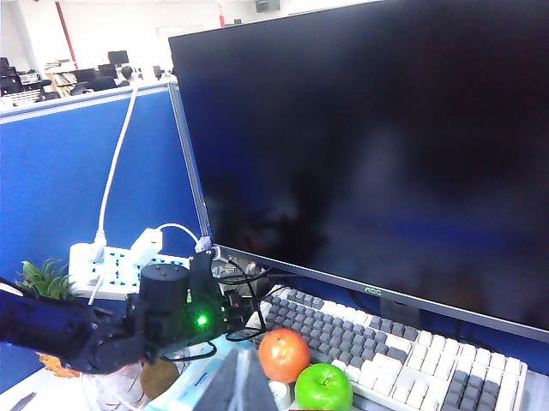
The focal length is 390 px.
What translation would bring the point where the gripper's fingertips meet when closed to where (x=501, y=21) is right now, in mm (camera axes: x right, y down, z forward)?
(197, -192, 235)

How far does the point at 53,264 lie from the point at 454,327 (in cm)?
67.5

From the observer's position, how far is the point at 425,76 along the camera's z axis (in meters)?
0.384

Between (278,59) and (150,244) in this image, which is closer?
(278,59)

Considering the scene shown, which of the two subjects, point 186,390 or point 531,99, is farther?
point 186,390

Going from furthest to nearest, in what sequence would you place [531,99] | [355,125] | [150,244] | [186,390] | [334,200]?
[150,244], [186,390], [334,200], [355,125], [531,99]

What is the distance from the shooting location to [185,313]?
1.688ft

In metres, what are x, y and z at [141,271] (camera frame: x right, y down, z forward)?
(-0.174, 0.086, 0.494)

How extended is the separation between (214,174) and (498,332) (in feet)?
1.642

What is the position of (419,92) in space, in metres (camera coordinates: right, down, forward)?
(0.140, -0.113, 0.394)

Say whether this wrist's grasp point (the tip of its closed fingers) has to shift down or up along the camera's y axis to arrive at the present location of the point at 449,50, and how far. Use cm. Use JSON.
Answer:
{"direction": "up", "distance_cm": 17.9}

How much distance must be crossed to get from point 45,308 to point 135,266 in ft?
1.143

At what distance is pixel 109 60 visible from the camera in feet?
21.299

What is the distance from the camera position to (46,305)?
1.412 feet

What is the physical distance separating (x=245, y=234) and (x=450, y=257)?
1.054 feet

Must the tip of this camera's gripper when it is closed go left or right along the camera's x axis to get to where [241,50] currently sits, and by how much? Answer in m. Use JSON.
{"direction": "left", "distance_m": 0.040}

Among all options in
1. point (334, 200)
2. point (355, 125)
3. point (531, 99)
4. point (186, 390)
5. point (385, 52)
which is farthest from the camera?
point (186, 390)

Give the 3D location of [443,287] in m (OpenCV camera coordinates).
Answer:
(0.196, 0.100, 0.469)

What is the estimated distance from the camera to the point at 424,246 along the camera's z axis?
1.510 feet

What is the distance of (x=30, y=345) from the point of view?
0.408 metres

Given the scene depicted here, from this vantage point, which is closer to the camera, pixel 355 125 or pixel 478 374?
pixel 355 125

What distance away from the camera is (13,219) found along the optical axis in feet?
2.134

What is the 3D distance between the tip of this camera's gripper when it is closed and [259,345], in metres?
0.592

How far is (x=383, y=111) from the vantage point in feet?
1.387

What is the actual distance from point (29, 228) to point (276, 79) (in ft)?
1.651

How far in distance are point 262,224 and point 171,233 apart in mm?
363

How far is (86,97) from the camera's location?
0.719 m
